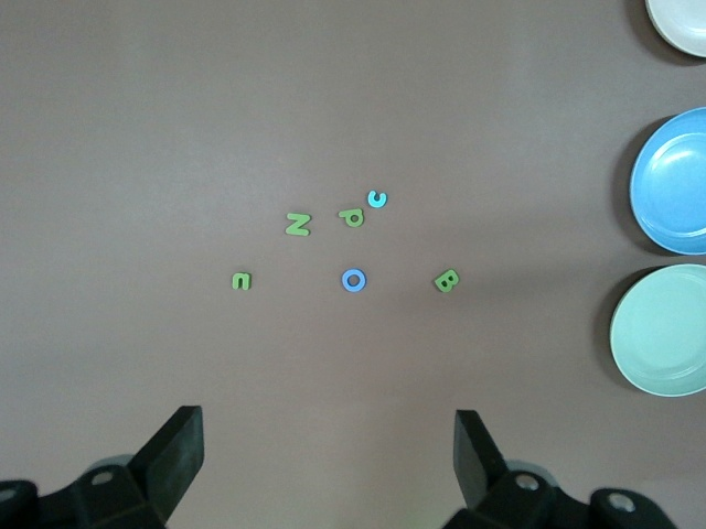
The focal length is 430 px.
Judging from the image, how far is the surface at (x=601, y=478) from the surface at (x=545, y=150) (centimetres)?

51.8 cm

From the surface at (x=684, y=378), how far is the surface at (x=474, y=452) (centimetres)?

69.1 cm

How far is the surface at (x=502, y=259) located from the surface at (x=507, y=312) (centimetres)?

7.9 cm

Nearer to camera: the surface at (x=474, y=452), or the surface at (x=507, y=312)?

The surface at (x=474, y=452)

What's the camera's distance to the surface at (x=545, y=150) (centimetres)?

59.1 cm

